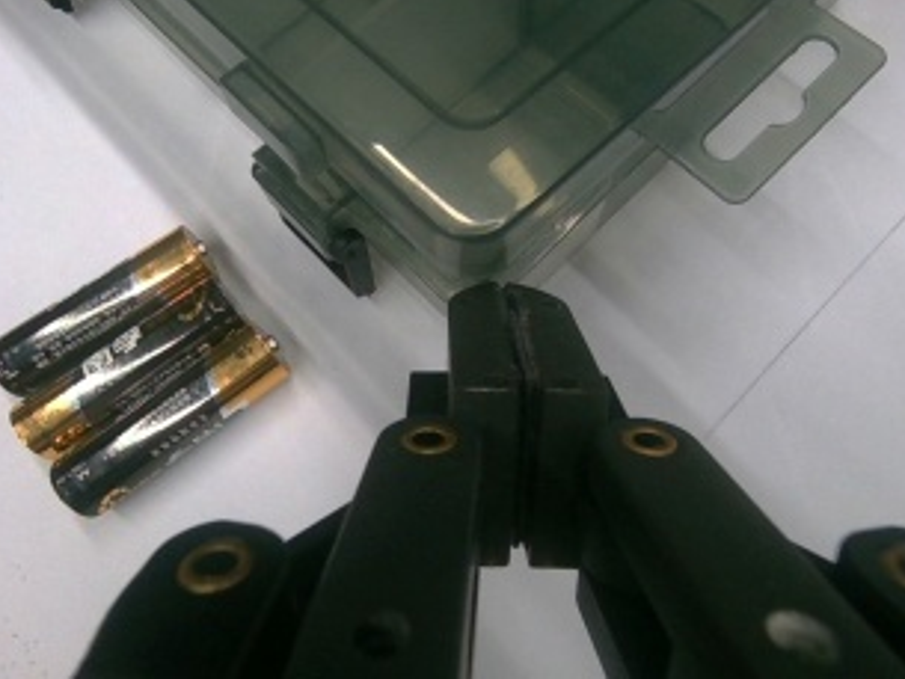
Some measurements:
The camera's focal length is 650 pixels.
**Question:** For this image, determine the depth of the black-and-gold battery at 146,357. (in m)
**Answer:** Approximately 0.129 metres.

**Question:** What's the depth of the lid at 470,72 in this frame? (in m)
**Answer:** Estimated at 0.157 metres.

